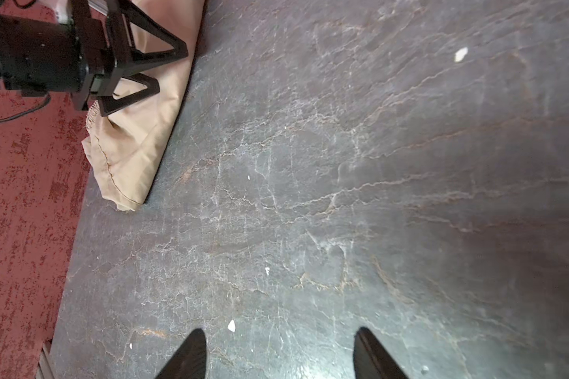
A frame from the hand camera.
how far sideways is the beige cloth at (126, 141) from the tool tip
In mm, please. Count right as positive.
-211
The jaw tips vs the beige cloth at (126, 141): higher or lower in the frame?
lower
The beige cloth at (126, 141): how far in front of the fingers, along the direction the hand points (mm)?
314
